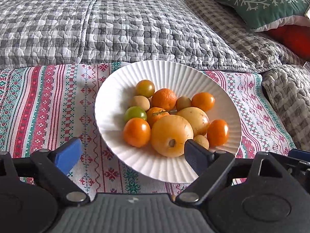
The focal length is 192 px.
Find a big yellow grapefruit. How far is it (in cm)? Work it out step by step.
Pixel: (170, 135)
Endpoints: (159, 154), (181, 117)
Span in pixels = √((181 - 159)² + (154 - 117)²) = 43 px
True span ≈ 5.1 cm
Depth = focal length × true span / span in pixels = 192 × 5.1 / 43 = 22.8 cm
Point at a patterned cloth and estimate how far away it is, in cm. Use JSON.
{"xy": [10, 106], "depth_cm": 26.1}
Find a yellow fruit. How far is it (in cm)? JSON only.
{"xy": [195, 117], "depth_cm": 24.0}
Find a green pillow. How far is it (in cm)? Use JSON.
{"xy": [264, 0], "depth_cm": 41.3}
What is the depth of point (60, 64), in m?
0.333
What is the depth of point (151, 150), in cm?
23.0
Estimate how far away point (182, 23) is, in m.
0.423
